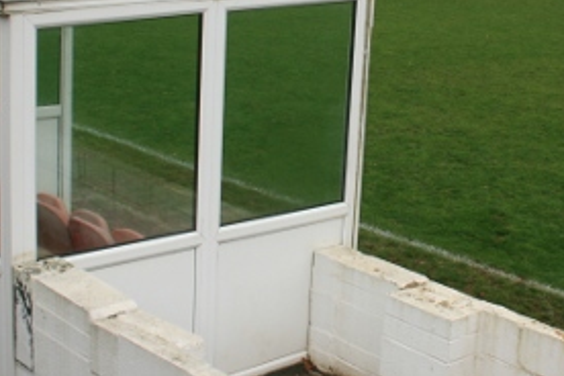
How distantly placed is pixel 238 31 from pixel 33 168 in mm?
1471

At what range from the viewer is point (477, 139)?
1383 centimetres

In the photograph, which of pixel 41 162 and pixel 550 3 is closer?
pixel 41 162

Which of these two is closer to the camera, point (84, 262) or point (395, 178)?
point (84, 262)

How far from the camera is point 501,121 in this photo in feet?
48.8

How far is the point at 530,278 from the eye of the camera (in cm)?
925

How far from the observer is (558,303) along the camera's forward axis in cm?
874

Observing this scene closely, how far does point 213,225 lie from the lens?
676 cm

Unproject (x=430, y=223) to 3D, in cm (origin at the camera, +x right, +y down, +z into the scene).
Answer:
(145, 35, 1058)

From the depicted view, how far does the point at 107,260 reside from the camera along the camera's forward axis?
6375 millimetres

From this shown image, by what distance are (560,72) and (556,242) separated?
929 centimetres

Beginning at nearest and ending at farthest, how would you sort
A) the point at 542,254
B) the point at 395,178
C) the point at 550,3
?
the point at 542,254, the point at 395,178, the point at 550,3

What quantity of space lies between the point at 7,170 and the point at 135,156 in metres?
1.05

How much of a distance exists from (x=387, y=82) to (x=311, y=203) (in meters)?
10.0

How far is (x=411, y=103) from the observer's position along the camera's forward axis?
15.8m

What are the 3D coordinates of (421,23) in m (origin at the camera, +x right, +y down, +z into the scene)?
(3.11, -3.66, 23.88)

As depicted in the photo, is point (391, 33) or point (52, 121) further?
point (391, 33)

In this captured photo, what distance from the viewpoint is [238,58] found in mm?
6691

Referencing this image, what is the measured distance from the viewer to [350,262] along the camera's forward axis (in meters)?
7.19

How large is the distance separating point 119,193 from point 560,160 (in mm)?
7568

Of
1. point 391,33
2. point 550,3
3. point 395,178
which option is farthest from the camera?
point 550,3

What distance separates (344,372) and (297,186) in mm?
1278

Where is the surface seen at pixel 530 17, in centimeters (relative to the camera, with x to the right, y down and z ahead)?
(612, -420, 2620)
